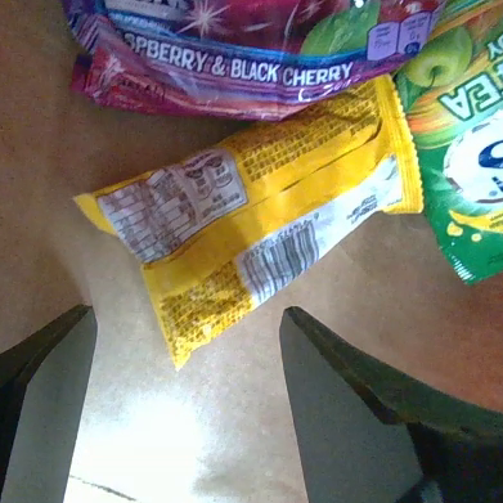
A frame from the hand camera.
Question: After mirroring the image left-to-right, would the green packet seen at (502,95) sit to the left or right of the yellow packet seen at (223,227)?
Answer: Left.

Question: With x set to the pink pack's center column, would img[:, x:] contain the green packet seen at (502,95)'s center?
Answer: Yes.

